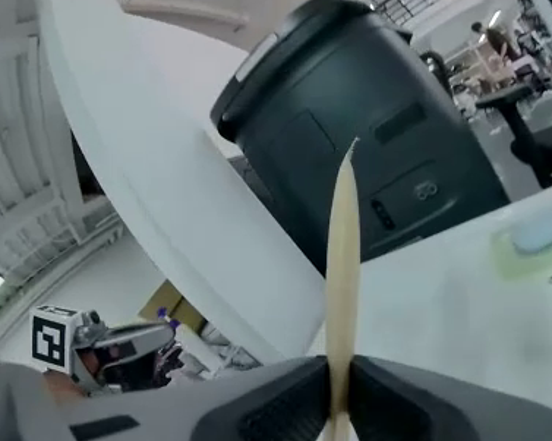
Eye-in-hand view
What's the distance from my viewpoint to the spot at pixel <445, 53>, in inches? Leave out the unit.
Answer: 135.5
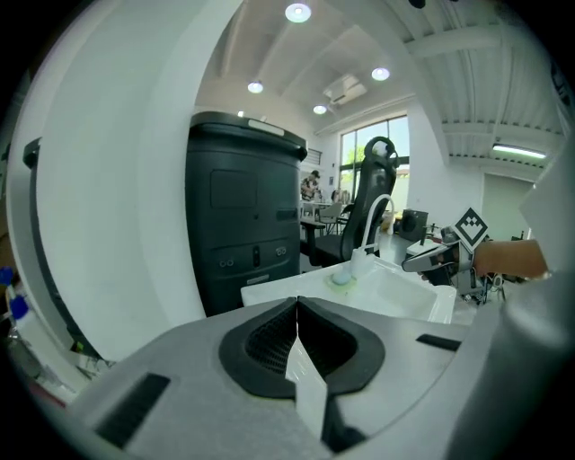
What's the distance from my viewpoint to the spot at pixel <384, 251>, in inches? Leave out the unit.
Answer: 95.9
